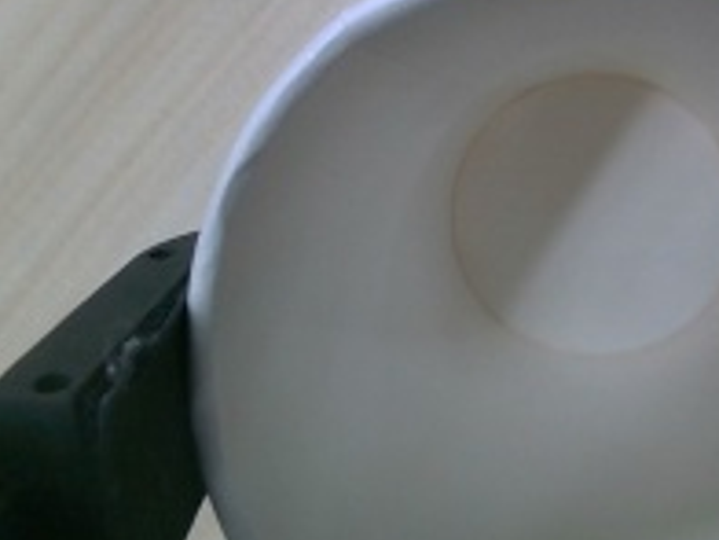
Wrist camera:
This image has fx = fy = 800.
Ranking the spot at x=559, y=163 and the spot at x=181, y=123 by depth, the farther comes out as the spot at x=181, y=123.
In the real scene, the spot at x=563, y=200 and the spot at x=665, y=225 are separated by 20 mm, point to point.
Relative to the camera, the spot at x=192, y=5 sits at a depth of 181 mm.
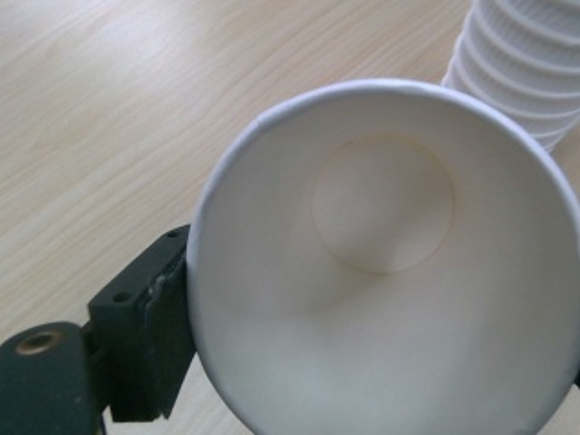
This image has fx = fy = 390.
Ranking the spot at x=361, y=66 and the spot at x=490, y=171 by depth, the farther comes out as the spot at x=361, y=66.
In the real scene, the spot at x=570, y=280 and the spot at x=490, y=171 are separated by 27 mm, point to point.
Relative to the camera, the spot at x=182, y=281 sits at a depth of 80 mm.
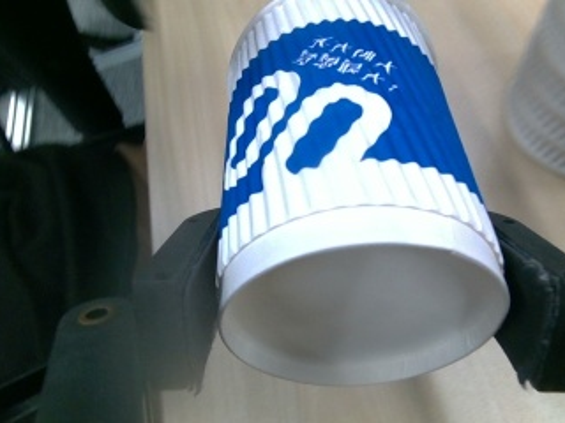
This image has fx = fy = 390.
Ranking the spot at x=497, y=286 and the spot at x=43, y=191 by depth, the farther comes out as the spot at x=43, y=191.
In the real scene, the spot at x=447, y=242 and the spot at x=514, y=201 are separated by 125 mm, point to point.
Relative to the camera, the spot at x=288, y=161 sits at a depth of 67 mm.
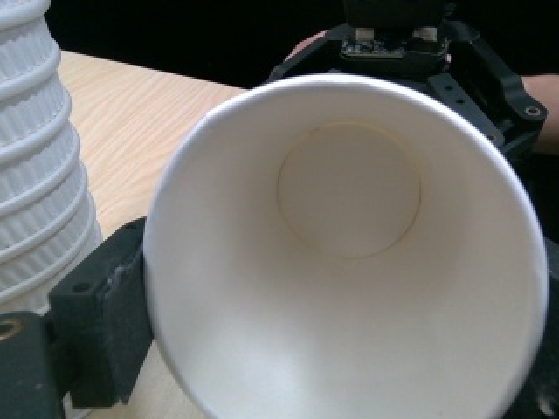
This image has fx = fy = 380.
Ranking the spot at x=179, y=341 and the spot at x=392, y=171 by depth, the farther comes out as the spot at x=392, y=171.
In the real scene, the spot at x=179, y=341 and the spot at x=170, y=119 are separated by 378 mm, point to point.
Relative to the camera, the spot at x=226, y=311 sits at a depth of 92 mm.
